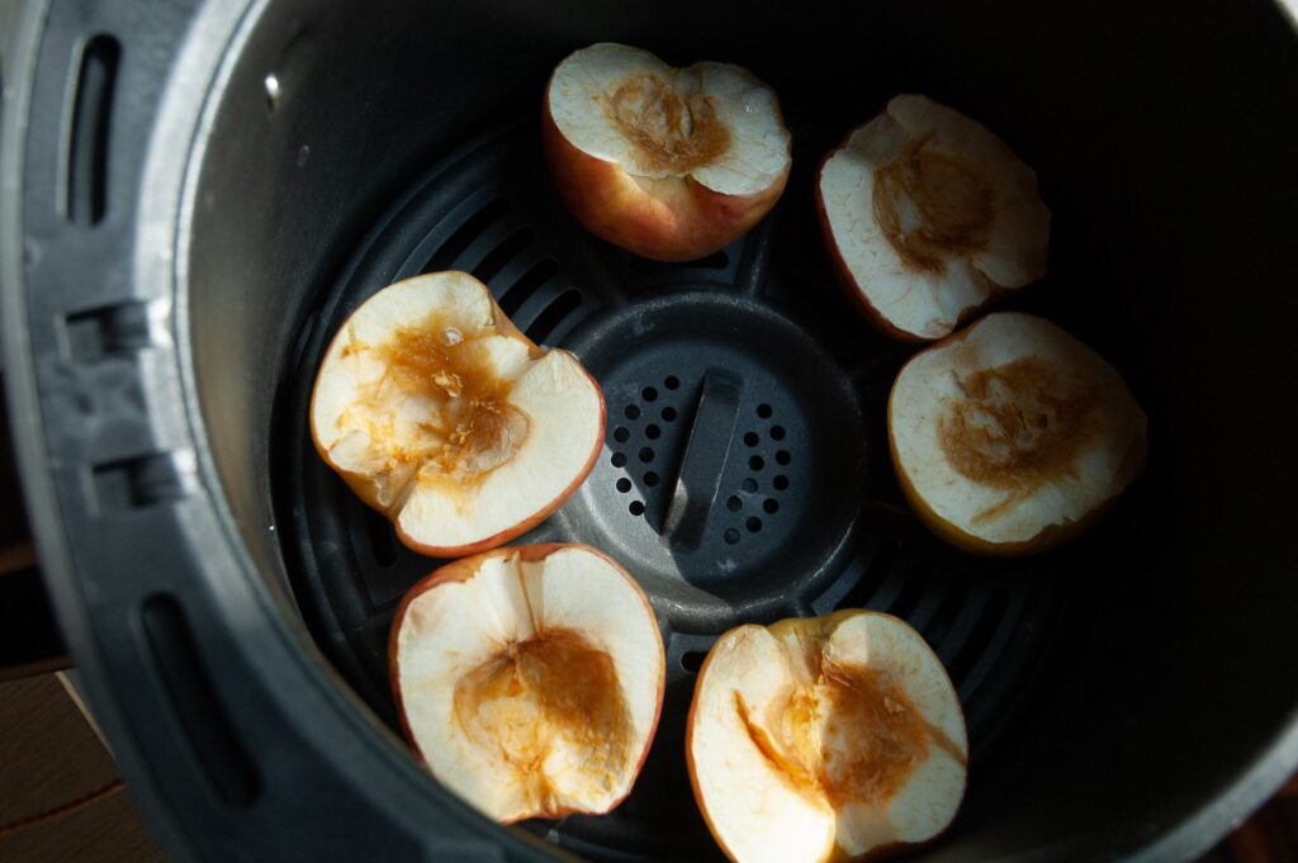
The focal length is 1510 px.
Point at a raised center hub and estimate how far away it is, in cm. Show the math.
Location: (719, 453)
Endpoints: (681, 294), (758, 611)
Apparent size = sqrt((758 - 681)**2 + (611 - 294)**2) = 326 px
Real size ~ 8.4 cm
Depth = focal length * real size / apparent size = 1510 * 8.4 / 326 = 38.9 cm
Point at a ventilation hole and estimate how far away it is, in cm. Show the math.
Location: (198, 701)
Endpoints: (151, 597), (247, 805)
Apparent size = sqrt((247 - 151)**2 + (805 - 597)**2) = 229 px
Real size ~ 4.2 cm
Depth = focal length * real size / apparent size = 1510 * 4.2 / 229 = 27.7 cm
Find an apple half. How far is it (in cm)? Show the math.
Location: (451, 416)
Endpoints: (337, 335), (569, 493)
Apparent size = sqrt((569 - 337)**2 + (493 - 335)**2) = 281 px
Real size ~ 6.6 cm
Depth = focal length * real size / apparent size = 1510 * 6.6 / 281 = 35.5 cm
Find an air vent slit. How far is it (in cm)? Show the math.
Location: (91, 132)
Endpoints: (83, 226), (102, 36)
Apparent size = sqrt((102 - 83)**2 + (226 - 36)**2) = 191 px
Real size ~ 3.6 cm
Depth = focal length * real size / apparent size = 1510 * 3.6 / 191 = 28.5 cm
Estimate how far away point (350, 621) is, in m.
0.359
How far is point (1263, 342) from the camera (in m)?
0.345
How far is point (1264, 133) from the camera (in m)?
0.336
